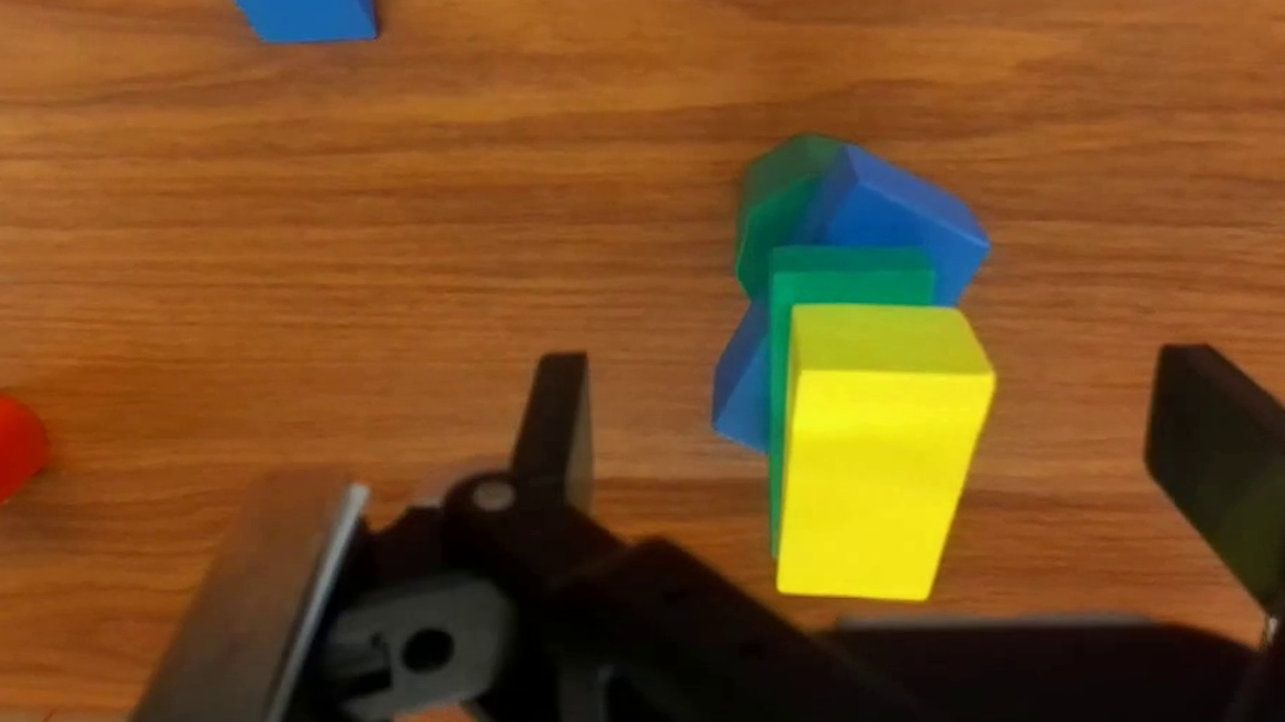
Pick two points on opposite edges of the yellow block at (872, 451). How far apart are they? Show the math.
True span ≈ 3.1 cm
Endpoints: (788, 446), (972, 457)
Span in the image = √((972 − 788)² + (457 − 446)²) = 184 px
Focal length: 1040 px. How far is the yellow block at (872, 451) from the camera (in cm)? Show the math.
Depth = focal length × true span / span in the image = 1040 × 3.1 / 184 = 17.5 cm
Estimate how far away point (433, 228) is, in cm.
28.4
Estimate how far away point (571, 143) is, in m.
0.273
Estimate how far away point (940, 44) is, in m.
0.258
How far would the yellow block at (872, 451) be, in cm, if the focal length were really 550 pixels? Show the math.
Depth = focal length × true span / span in the image = 550 × 3.1 / 184 = 9.3 cm
